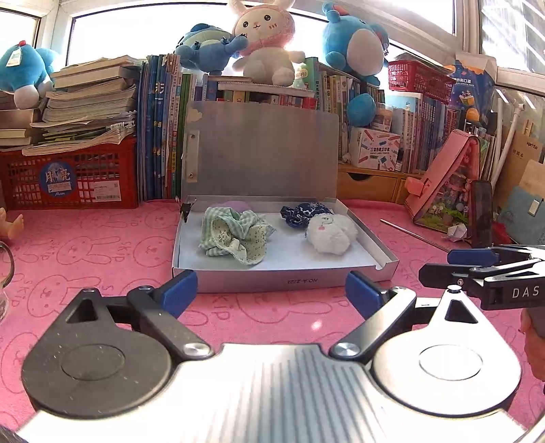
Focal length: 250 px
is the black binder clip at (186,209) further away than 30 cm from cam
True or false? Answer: true
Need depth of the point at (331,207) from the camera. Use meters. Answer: 0.521
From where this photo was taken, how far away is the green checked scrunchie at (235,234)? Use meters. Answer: 0.341
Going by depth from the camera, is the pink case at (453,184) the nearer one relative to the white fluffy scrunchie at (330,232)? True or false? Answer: false
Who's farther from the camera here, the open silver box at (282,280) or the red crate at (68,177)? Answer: red crate
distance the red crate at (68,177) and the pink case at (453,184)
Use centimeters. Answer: 84.3
